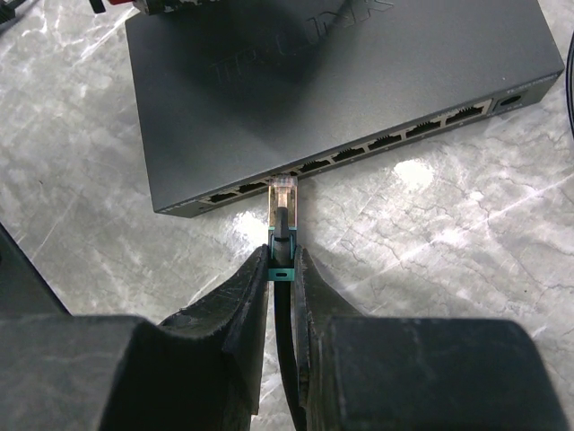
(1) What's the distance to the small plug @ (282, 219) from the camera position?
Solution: ~0.146 m
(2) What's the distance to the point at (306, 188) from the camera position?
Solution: ~0.157 m
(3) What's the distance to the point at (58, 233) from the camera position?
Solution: ~0.209 m
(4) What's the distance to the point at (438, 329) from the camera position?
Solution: ~0.033 m
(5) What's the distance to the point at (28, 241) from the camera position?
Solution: ~0.217 m
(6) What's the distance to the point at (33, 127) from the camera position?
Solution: ~0.227 m
